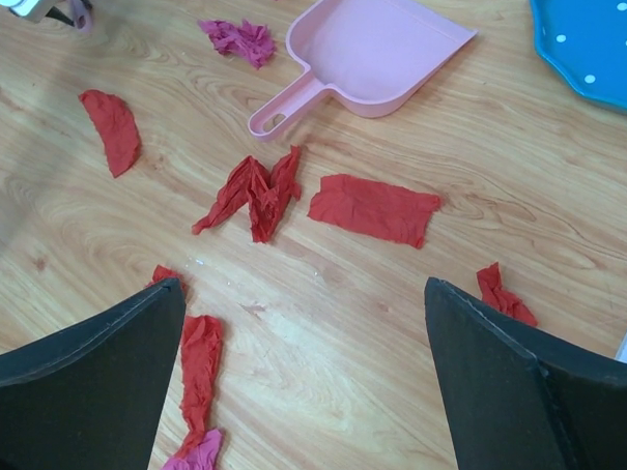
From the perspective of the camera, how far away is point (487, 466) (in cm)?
9.9

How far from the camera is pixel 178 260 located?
42.4 centimetres

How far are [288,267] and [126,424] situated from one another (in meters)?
0.288

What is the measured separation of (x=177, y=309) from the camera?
14.1 centimetres

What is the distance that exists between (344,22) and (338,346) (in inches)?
12.14

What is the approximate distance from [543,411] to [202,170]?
40.8cm

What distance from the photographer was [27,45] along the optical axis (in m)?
0.579

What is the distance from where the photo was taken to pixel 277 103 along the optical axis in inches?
15.45

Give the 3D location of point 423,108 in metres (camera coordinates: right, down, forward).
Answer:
(0.096, -0.111, 0.390)

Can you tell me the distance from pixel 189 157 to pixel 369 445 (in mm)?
315

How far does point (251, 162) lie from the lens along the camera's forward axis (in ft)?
1.324

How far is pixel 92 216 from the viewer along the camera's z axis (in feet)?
1.540

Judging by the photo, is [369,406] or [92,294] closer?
[369,406]

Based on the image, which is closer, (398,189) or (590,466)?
(590,466)

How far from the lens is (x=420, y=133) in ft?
1.263

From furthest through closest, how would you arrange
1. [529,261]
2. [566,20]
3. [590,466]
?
[566,20] → [529,261] → [590,466]

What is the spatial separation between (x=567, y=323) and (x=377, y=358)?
0.451ft

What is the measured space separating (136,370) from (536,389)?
0.087 meters

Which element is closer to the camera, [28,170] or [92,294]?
[92,294]

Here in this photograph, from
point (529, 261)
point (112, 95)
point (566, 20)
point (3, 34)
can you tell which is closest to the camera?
point (529, 261)

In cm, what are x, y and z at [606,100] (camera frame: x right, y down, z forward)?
(21.7, -9.9, 33.0)

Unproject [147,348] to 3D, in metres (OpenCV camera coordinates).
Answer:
(-0.043, 0.029, 0.114)

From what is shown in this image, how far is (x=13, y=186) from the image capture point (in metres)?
0.518
